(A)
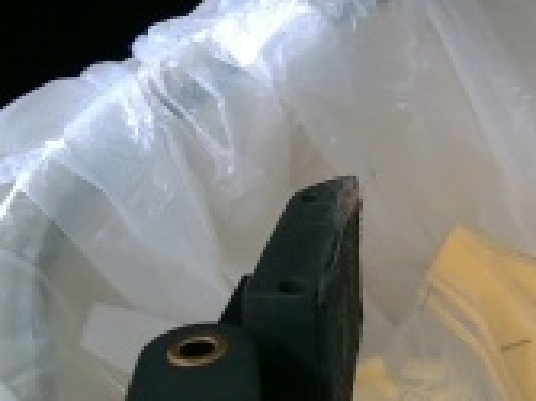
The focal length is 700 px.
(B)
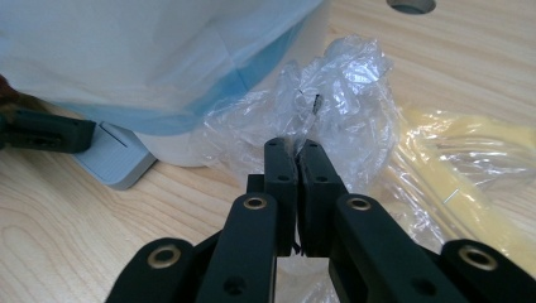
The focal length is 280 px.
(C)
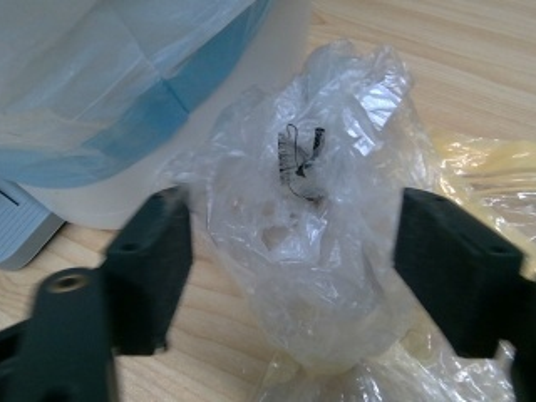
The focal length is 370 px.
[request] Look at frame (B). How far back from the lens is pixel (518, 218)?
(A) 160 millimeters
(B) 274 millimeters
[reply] A
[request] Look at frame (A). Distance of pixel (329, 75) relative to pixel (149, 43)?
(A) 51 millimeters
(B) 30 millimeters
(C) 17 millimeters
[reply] A
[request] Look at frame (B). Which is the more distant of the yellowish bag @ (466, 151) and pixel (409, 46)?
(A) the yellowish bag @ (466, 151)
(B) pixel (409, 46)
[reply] B
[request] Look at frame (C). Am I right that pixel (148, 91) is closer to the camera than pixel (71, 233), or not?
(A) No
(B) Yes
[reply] B
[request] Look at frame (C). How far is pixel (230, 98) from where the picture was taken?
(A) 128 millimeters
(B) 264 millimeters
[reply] A
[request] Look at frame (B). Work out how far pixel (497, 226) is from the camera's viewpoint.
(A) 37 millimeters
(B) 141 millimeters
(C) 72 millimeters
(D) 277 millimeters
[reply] B
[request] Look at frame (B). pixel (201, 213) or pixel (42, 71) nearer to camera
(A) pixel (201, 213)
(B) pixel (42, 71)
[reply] B
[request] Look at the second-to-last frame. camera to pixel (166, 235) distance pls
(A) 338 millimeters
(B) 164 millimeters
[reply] B
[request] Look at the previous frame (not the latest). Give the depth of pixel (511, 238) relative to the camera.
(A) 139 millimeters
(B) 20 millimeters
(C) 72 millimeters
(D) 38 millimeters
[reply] A
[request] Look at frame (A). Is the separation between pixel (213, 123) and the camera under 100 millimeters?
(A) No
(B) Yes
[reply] A
